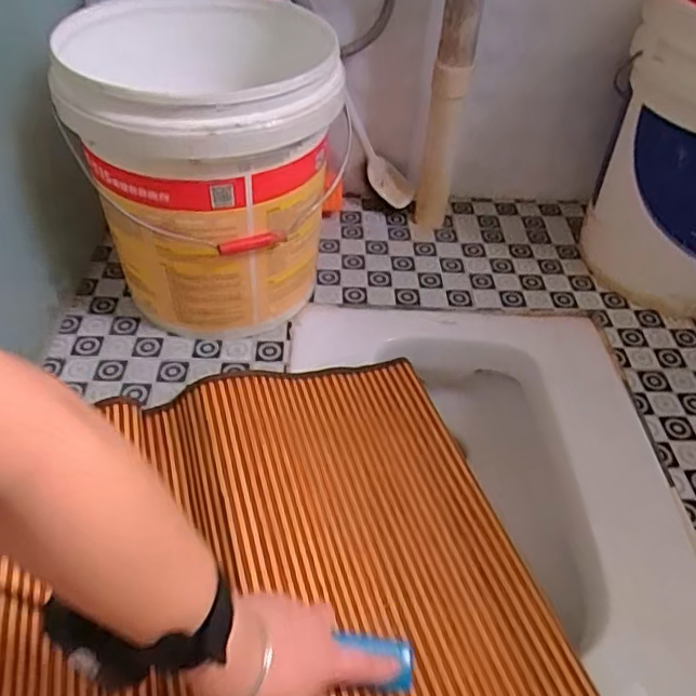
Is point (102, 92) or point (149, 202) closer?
point (102, 92)

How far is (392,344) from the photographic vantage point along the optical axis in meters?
0.820

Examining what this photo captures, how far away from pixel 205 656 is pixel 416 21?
79.5 centimetres

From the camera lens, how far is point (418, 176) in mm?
950

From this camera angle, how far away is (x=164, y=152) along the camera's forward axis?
1.875 ft

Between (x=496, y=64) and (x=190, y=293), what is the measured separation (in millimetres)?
595

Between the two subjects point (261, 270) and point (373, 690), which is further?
point (261, 270)

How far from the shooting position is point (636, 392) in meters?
0.763

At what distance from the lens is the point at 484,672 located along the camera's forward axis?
532 millimetres

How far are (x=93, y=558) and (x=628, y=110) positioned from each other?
2.560 ft

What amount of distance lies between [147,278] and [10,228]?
152 mm

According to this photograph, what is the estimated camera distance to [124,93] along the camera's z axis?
553 millimetres

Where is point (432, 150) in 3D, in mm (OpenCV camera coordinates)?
(126, -293, 915)

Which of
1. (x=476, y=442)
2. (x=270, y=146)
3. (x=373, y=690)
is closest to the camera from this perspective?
(x=373, y=690)

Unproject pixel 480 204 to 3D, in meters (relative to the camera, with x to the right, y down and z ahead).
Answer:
(0.219, -0.237, 1.022)

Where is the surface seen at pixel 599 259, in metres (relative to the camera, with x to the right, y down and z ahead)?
(0.367, -0.129, 0.906)

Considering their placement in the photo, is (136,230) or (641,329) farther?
(641,329)

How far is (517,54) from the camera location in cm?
93.5

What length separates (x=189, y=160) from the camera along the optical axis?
1.907ft

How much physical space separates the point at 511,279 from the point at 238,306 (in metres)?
0.404

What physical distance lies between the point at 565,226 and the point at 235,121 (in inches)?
24.26

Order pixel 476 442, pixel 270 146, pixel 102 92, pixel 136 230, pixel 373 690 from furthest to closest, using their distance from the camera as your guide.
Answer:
pixel 476 442
pixel 136 230
pixel 270 146
pixel 102 92
pixel 373 690

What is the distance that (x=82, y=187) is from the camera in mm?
849
